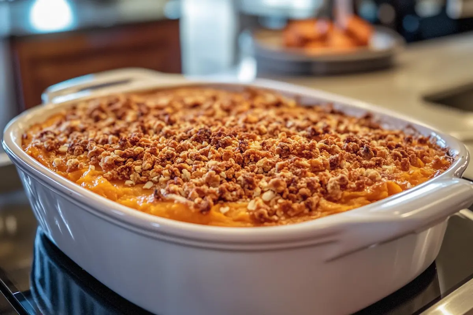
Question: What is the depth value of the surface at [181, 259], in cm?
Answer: approximately 42.1 cm

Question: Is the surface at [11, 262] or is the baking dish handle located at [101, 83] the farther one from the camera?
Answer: the baking dish handle located at [101, 83]

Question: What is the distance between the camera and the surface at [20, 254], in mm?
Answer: approximately 518 mm

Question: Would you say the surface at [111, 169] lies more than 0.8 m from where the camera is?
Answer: no

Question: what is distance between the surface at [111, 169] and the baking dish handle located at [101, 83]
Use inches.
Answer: approximately 6.9 in

